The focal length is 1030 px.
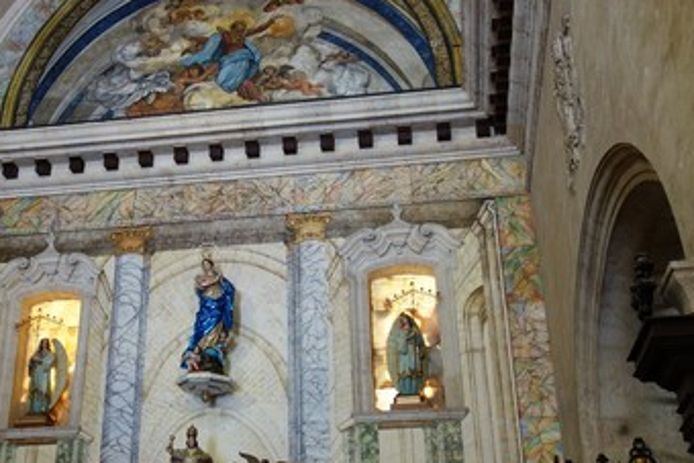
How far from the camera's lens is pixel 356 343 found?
11073 millimetres

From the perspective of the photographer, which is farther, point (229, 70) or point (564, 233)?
point (229, 70)

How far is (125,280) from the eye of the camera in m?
11.6

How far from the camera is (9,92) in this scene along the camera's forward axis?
42.3 feet

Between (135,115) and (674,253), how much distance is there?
7.49 m

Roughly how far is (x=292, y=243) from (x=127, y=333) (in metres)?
2.11

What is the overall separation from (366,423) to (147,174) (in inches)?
156

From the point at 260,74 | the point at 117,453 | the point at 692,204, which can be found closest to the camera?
the point at 692,204

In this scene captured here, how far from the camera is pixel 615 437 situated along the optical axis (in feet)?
27.2

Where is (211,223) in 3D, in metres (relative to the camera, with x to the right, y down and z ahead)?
(-1.57, -0.09, 11.84)

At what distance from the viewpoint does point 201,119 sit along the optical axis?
11.9 meters

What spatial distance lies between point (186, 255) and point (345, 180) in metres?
2.02

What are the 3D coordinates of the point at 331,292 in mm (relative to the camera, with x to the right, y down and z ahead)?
(-173, 674, 11391)

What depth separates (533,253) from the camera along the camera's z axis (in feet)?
36.1

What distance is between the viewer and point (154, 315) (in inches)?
454

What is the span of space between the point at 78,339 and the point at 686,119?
8.34m

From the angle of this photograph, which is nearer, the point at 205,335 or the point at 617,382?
the point at 617,382

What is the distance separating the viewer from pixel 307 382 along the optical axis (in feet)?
35.9

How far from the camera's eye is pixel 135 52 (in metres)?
14.0

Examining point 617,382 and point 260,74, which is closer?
point 617,382

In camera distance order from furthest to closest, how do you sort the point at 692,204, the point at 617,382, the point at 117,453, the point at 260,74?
the point at 260,74 > the point at 117,453 > the point at 617,382 > the point at 692,204

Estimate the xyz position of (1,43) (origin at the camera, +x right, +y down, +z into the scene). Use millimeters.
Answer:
(-4547, -2473, 13240)

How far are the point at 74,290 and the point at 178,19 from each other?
4.49 meters
